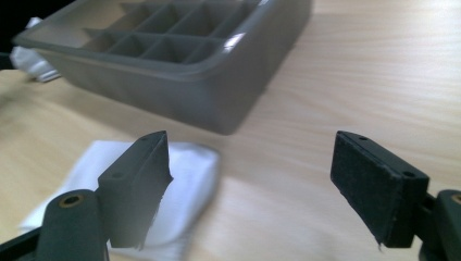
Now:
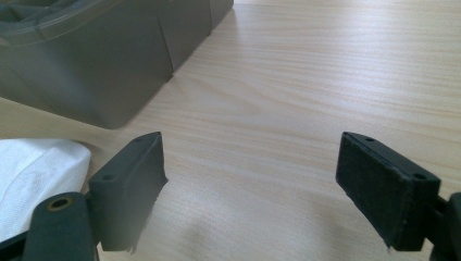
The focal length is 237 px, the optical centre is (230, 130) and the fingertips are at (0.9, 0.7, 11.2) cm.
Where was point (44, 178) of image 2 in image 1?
[192, 174]
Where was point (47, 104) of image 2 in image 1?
[173, 114]
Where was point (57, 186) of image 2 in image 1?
[204, 181]
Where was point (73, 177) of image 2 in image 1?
[213, 175]
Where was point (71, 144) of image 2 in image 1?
[199, 147]
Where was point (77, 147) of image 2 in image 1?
[205, 150]
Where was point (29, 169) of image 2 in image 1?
[178, 166]
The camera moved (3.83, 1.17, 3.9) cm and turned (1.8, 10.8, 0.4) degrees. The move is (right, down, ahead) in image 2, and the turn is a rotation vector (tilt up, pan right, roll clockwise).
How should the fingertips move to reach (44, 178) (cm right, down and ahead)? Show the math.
In image 1: (192, 174)
Lens distortion: small
Corrected for the turn = (192, 174) rotated by (-1.8, -10.8, -0.4) degrees = (144, 185)
Disparity in x = 144 - 44 = 100 px
Pixels from centre = 144 - 230 = -86 px
Depth = (focal length * move right - pixels from centre * move ahead) / disparity = (237 * 3.83 - (-86) * 3.9) / 100 = (907.71 - (-335.4)) / 100 = 1243.11 / 100 = 12.4 cm
Right of the camera = (x - centre x) * depth / focal length = (44 - 230) * 12.4 / 237 = -9.7 cm
Down from the camera = (y - centre y) * depth / focal length = (178 - 130) * 12.4 / 237 = 2.5 cm
Offset = (right, down, depth) - fingertips = (-9.7, 2.5, 12.4) - (0.9, 0.7, 11.2) = (-10.6, 1.8, 1.2) cm
Between the fingers? no
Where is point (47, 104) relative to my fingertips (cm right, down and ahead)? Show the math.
In image 1: (173, 114)
Lens distortion: small
Corrected for the turn = (173, 114) rotated by (-1.8, -10.8, -0.4) degrees = (123, 121)
Disparity in x = 123 - 47 = 76 px
Pixels from centre = 123 - 230 = -107 px
Depth = (focal length * move right - pixels from centre * move ahead) / disparity = (237 * 3.83 - (-107) * 3.9) / 76 = (907.71 - (-417.3)) / 76 = 1325.01 / 76 = 17.4 cm
Right of the camera ≈ -13.6 cm
Down from the camera ≈ -1.9 cm
Offset = (right, down, depth) - fingertips = (-13.6, -1.9, 17.4) - (0.9, 0.7, 11.2) = (-14.5, -2.6, 6.2) cm
Between the fingers? no
